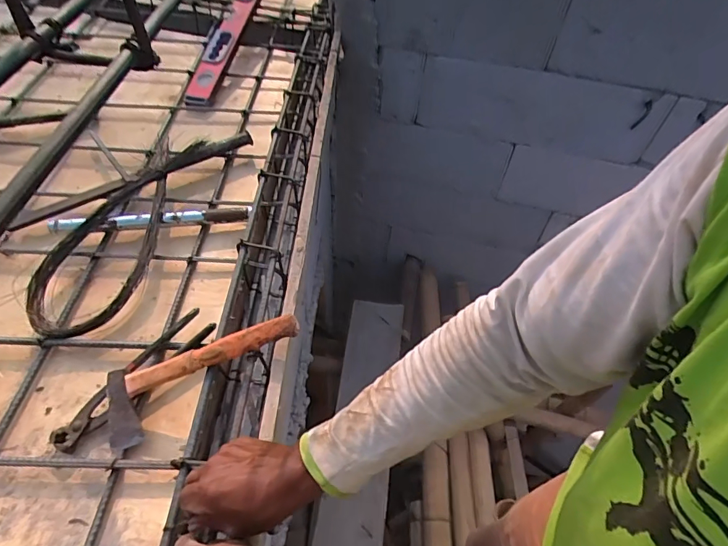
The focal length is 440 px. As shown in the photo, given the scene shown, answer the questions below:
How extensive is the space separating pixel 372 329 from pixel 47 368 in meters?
0.937

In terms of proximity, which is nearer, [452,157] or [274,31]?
[274,31]

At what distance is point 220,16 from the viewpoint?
1.293 metres

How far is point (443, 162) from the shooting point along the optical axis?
4.670 ft

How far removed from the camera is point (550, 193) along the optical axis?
1395 mm

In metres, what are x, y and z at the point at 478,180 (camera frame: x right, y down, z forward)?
(0.373, -0.302, 1.437)

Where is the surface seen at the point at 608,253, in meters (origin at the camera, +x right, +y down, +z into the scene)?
(0.152, -0.012, 0.274)

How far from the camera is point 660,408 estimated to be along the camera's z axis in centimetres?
22.6

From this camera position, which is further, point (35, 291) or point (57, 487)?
point (35, 291)

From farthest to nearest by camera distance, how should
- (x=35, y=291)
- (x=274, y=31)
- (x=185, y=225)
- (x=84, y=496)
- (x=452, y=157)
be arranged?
1. (x=452, y=157)
2. (x=274, y=31)
3. (x=185, y=225)
4. (x=35, y=291)
5. (x=84, y=496)

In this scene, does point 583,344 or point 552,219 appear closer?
point 583,344

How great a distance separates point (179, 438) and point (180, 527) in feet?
0.451

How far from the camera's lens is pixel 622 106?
1.147 meters

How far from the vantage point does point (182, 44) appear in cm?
124.5

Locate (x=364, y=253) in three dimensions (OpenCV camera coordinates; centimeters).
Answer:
(0.2, -8.0, 182.9)

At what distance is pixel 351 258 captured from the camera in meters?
1.841

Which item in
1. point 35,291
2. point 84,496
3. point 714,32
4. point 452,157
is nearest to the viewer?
point 84,496

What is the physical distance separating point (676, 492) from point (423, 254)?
1553 mm

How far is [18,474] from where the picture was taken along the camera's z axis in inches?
20.39

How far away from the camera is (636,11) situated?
39.53 inches

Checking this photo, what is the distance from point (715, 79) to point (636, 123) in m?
0.183

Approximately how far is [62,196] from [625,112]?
1.317 meters

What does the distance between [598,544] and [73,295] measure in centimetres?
72.5
